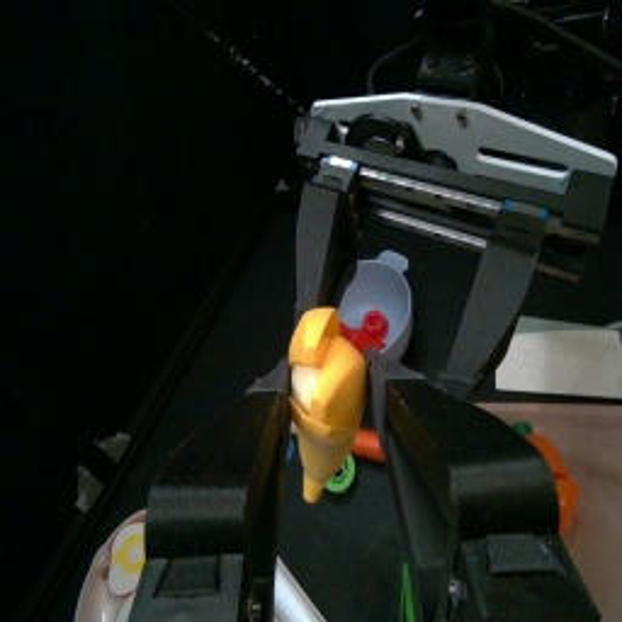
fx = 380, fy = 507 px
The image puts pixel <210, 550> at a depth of 6.9 cm.
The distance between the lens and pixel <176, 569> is 6.9 cm.
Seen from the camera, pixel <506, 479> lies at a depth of 7.3 cm.
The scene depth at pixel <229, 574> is 6.9 cm.
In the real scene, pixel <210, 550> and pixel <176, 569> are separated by 0.7 cm, point to point.
